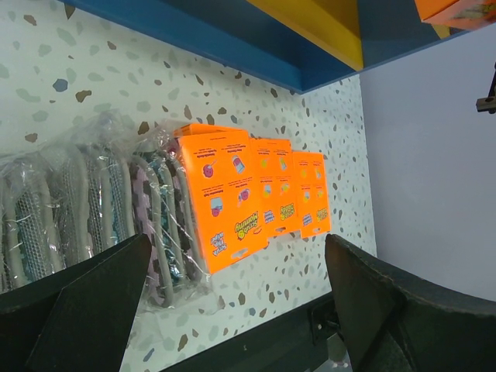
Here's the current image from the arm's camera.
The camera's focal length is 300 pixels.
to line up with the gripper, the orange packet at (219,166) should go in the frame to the right.
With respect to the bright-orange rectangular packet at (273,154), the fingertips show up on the left side of the frame.
